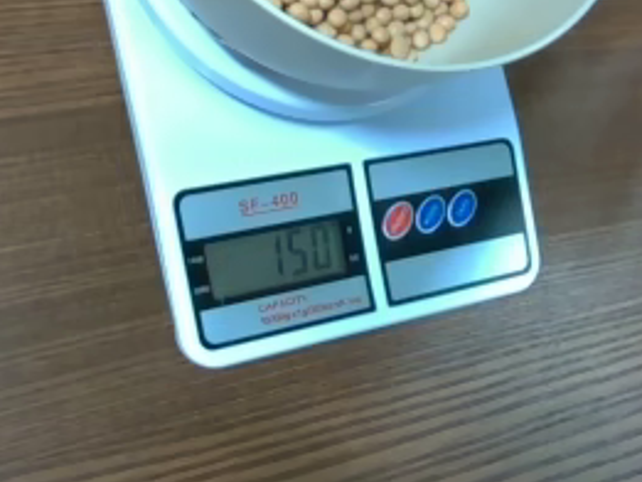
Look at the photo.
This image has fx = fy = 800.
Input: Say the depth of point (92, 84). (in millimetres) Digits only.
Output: 289
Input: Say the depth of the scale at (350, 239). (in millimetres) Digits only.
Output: 296
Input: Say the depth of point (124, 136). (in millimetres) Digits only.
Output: 290
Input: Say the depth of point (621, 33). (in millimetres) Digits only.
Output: 385
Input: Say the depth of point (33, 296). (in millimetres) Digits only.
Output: 270
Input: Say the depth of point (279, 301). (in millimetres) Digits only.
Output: 284
